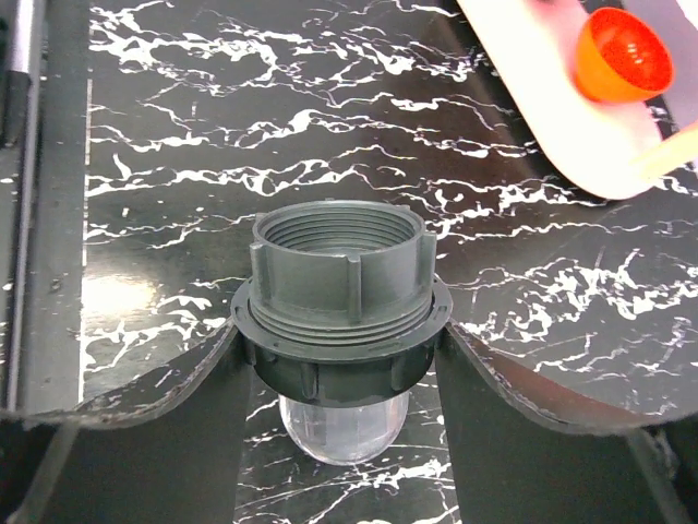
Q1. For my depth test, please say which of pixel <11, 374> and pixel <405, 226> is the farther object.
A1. Pixel <11, 374>.

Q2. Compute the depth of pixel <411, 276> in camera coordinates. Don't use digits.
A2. Eleven centimetres.

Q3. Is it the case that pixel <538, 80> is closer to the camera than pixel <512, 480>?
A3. Nope.

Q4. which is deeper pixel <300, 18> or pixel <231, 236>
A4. Pixel <300, 18>.

